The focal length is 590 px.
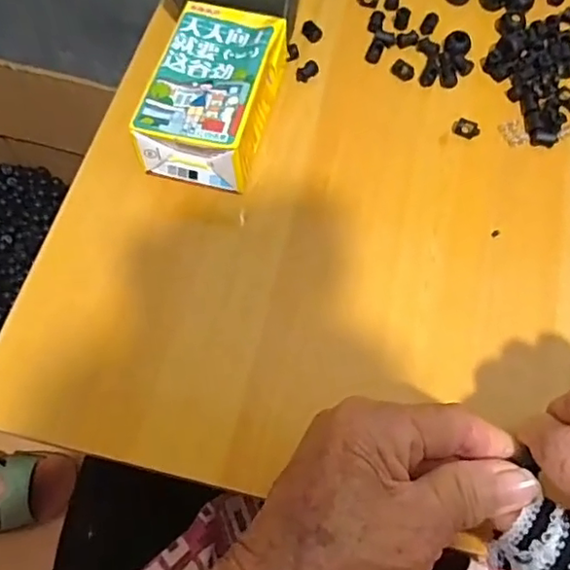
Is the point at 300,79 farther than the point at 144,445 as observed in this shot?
Yes

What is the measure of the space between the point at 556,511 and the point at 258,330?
0.535 ft

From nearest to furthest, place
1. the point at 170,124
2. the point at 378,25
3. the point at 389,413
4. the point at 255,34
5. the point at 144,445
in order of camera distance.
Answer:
the point at 389,413, the point at 144,445, the point at 170,124, the point at 255,34, the point at 378,25

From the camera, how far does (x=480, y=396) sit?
30.3 cm

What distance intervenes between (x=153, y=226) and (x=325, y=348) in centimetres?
12.4

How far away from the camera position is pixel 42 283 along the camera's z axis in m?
0.321

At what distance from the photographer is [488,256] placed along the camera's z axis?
13.37 inches

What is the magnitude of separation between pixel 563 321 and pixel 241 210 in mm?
190

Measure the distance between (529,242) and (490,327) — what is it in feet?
0.199

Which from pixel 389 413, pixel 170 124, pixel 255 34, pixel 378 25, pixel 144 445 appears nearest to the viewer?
pixel 389 413

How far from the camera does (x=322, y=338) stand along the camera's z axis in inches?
12.40

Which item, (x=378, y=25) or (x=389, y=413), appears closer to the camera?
(x=389, y=413)

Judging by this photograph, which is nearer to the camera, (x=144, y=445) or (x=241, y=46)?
(x=144, y=445)

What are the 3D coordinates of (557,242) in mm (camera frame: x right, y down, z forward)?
(157, -24, 343)

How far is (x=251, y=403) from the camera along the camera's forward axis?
0.989 ft

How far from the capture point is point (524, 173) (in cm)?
36.5

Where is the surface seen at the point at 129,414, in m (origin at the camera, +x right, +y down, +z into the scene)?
(-0.077, 0.065, 0.294)

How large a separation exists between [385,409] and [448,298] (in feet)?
0.393

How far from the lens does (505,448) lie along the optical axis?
0.782ft

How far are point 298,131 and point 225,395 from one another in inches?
6.94

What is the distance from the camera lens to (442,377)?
1.007 ft

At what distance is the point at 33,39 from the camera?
38.71 inches

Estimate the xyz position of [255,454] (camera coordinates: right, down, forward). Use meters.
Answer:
(-0.015, 0.083, 0.290)
